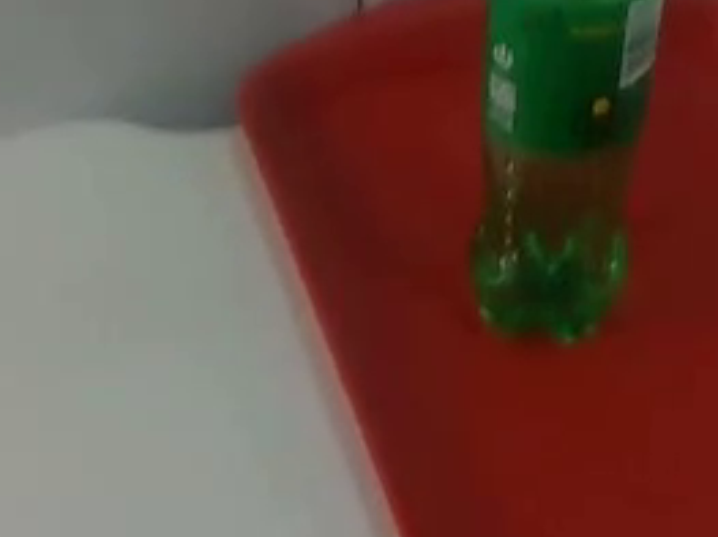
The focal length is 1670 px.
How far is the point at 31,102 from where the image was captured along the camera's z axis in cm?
71.6

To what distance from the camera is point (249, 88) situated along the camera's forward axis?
28.39 inches

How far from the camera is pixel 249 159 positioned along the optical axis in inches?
28.07

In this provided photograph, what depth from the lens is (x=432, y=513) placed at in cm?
56.5

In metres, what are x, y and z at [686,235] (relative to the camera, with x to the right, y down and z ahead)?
(0.134, -0.013, 0.677)

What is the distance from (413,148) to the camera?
71.8cm

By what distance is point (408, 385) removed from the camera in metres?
0.614

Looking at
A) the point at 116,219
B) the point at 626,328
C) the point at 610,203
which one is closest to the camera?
the point at 610,203

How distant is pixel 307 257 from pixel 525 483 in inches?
5.21

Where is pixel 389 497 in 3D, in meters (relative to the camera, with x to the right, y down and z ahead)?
(0.010, 0.076, 0.561)

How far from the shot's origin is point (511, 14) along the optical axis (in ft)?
1.753

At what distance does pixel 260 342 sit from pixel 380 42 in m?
0.171

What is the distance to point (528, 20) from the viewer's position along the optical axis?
53.0 cm

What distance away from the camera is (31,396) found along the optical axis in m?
0.614

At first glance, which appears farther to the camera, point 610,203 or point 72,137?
point 72,137

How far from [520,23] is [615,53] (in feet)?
0.107

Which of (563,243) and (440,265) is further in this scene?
(440,265)

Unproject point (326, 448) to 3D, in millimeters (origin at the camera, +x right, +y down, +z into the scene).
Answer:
(-11, 64, 595)

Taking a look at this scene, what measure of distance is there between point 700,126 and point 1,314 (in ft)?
1.012

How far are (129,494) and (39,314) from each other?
0.319ft

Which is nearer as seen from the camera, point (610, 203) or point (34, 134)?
point (610, 203)

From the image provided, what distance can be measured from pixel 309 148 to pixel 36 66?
0.117m

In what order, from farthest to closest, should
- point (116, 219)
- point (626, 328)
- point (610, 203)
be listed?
point (116, 219) > point (626, 328) > point (610, 203)
